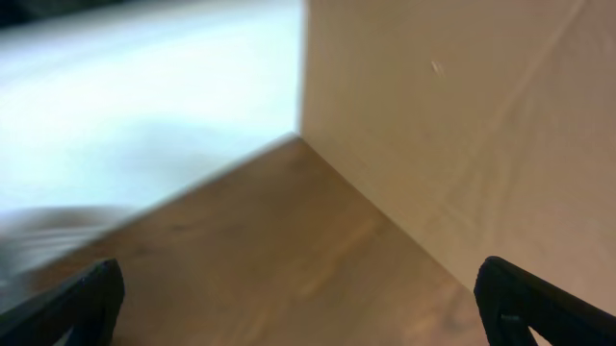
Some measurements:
point [28, 160] camera range: 46.2 cm
dist point [526, 139] to point [222, 241]: 55.9 cm
estimated 3D distance, point [314, 303] to point [424, 89]: 42.2 cm
more distant: point [610, 91] or point [314, 303]: point [314, 303]
point-to-point distance point [249, 173]–point [610, 91]: 65.3 cm
point [249, 173] depth: 78.2 cm
